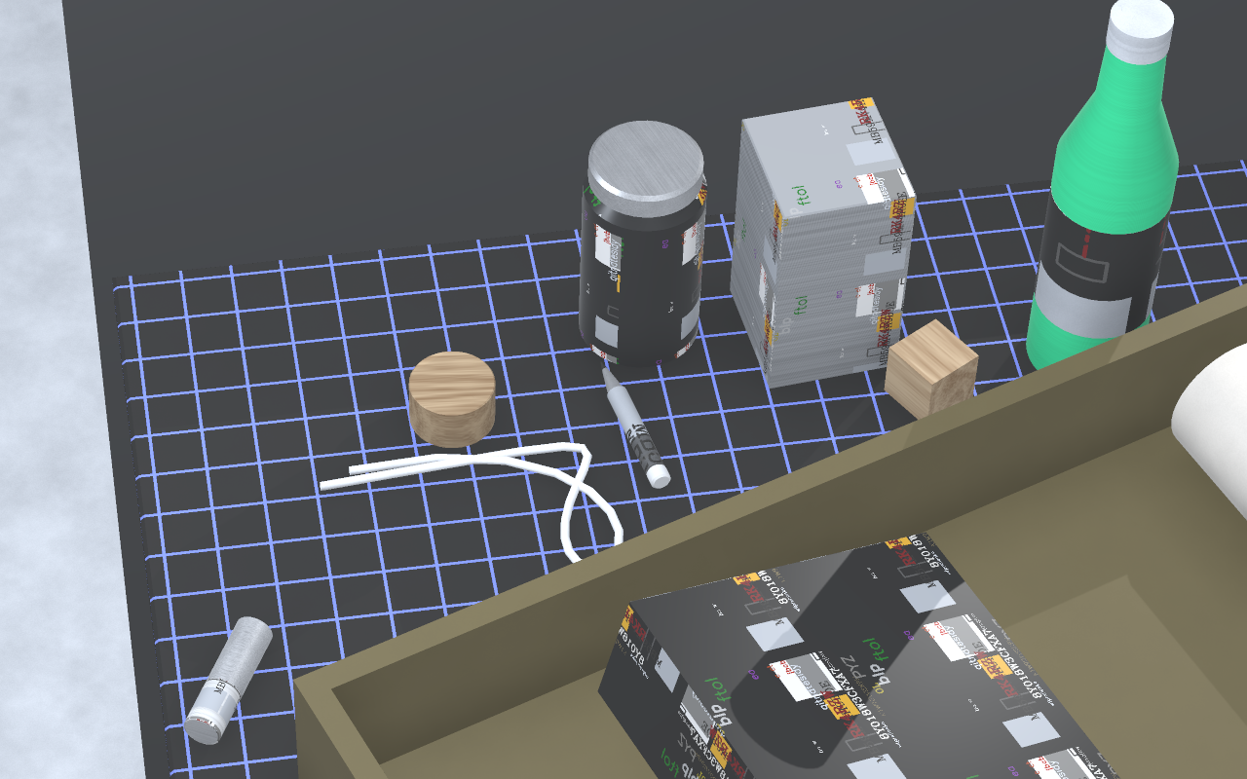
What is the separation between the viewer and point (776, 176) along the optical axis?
187.5cm

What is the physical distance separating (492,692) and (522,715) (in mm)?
23

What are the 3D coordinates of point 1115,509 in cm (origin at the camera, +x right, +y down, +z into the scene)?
(24.4, 6.0, 189.8)

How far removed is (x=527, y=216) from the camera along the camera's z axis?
214.2 centimetres

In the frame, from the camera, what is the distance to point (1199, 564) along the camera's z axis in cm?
187.6

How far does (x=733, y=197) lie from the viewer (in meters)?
2.159

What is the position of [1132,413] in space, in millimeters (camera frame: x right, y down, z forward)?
(254, 12, 1908)

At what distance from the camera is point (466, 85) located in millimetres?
2059

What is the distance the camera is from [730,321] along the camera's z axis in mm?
1979

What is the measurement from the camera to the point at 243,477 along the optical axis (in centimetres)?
189.9

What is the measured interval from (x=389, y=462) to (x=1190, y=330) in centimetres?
40.1

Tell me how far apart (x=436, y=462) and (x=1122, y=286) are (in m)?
0.351

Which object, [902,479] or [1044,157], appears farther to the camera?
[1044,157]

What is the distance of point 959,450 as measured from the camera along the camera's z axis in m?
1.850

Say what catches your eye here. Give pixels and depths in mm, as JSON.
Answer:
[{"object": "cube", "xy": [930, 370], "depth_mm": 1917}, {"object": "battery", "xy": [228, 681], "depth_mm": 1792}]

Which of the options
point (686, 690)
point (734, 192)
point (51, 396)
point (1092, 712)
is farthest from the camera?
point (51, 396)

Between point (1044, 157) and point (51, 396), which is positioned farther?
point (51, 396)

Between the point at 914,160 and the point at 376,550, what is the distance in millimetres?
458
